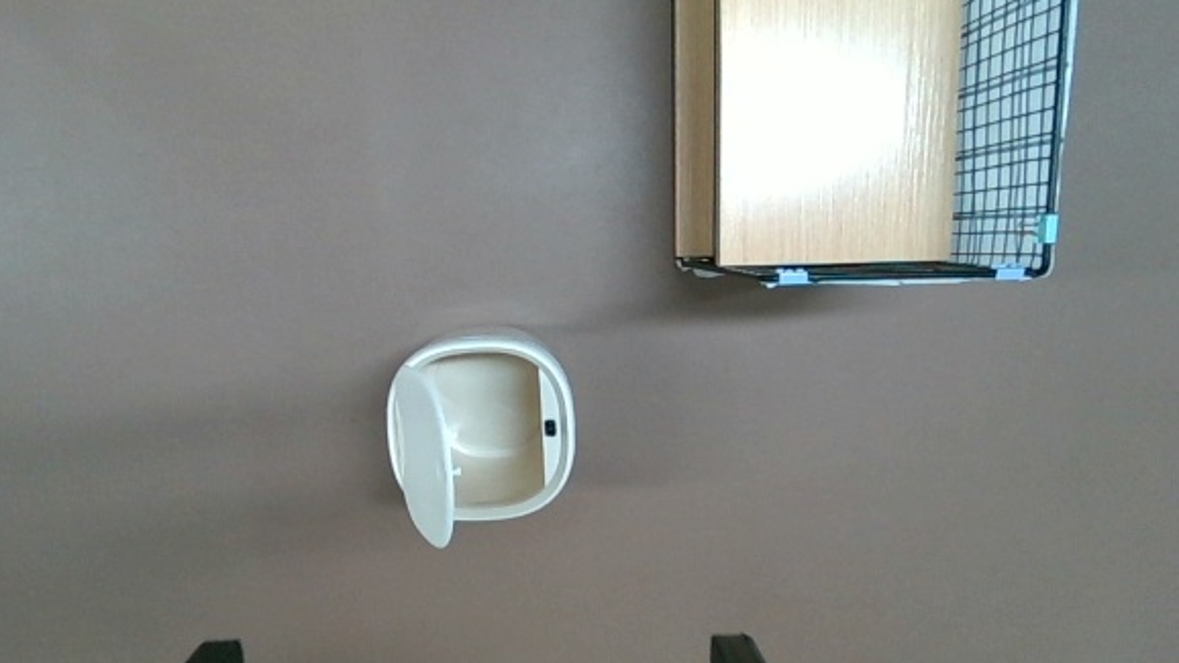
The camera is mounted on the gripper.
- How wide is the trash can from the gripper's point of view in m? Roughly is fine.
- 0.14 m, roughly.
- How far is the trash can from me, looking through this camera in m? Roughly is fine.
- Around 0.70 m.
